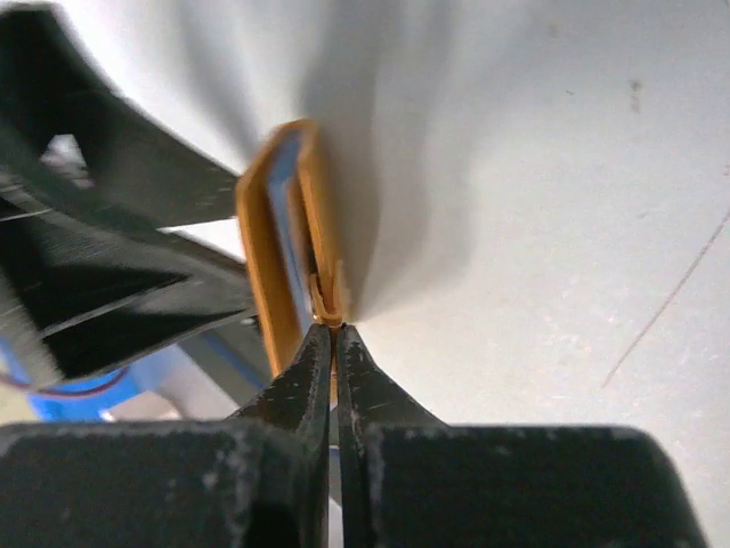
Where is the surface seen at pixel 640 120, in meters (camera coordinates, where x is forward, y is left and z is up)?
(0.125, -0.068, 0.038)

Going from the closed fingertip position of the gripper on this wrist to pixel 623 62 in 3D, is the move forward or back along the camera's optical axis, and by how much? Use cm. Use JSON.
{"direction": "back", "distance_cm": 2.7}

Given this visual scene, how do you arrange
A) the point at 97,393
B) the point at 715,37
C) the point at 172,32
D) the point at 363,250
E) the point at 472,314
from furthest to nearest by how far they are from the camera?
the point at 97,393 → the point at 172,32 → the point at 363,250 → the point at 472,314 → the point at 715,37

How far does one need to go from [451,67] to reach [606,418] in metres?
0.13

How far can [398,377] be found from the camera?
9.60 inches

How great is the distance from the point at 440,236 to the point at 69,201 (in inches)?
4.87

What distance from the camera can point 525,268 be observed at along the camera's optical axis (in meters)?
0.17

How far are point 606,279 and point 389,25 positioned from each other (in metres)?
0.10

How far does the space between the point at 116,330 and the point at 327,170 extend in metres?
0.10

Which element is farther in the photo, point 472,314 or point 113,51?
point 113,51

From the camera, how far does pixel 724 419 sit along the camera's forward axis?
0.14 meters

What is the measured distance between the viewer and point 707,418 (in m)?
0.15

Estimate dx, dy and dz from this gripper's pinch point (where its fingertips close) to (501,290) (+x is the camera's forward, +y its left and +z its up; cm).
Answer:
(2.9, -5.8, 1.2)

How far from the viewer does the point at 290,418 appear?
79 mm

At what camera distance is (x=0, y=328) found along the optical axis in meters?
0.14

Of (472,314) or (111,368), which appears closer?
(111,368)

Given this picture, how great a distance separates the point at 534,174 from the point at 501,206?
0.052ft

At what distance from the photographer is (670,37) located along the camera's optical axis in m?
0.11

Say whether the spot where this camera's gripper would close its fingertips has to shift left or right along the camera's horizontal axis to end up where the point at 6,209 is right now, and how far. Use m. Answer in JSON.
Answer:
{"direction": "left", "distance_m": 0.092}

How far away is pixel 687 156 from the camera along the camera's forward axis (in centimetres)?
12.2

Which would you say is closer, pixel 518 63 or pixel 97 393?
pixel 518 63

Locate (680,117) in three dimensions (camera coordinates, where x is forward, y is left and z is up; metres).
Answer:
(0.119, -0.074, 0.037)

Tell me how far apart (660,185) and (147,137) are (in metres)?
0.19

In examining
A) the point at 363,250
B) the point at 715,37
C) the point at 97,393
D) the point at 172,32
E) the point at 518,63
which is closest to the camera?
the point at 715,37

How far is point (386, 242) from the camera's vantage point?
0.678 ft

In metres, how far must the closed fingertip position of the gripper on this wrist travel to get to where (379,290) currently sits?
0.08

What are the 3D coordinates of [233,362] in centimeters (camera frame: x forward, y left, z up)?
(37.9, 10.4, -6.9)
